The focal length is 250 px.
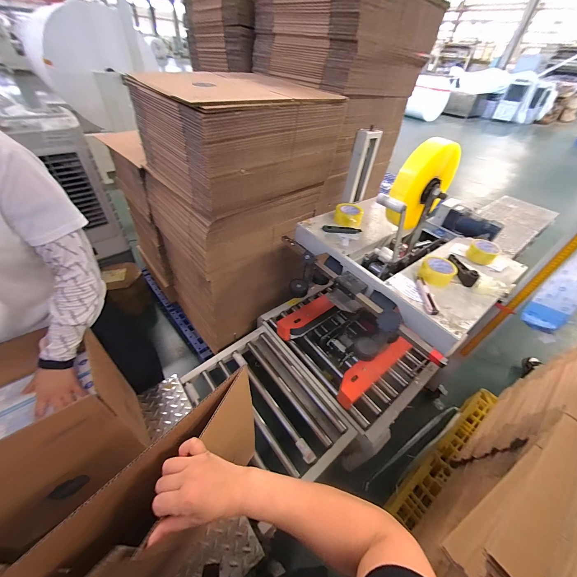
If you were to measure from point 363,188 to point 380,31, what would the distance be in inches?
21.22

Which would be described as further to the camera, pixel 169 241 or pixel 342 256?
pixel 169 241

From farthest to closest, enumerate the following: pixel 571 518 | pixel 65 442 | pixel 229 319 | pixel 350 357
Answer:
pixel 229 319
pixel 350 357
pixel 65 442
pixel 571 518

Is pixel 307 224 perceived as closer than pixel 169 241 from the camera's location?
Yes

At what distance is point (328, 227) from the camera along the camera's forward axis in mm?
980

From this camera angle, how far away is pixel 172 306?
1.571m

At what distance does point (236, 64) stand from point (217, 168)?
92.5 cm

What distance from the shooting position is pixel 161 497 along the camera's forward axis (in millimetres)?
306

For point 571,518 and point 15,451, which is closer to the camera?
point 571,518

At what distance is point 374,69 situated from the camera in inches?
39.83

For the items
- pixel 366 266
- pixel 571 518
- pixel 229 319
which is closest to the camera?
pixel 571 518

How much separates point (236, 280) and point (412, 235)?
0.729 m

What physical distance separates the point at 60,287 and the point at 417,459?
1.517 metres

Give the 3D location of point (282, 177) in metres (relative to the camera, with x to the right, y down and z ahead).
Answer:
(-0.025, -0.430, 0.977)

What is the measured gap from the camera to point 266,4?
106.9cm

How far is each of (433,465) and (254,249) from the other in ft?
4.151

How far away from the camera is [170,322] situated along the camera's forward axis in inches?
66.86

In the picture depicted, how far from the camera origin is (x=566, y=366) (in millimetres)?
1026

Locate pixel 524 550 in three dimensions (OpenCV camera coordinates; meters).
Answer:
(0.324, 0.359, 0.347)

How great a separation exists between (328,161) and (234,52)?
0.762 meters

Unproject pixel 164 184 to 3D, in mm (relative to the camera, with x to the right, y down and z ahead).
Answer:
(-519, -438, 1063)

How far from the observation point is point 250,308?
1.326 meters

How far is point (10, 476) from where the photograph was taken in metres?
0.492
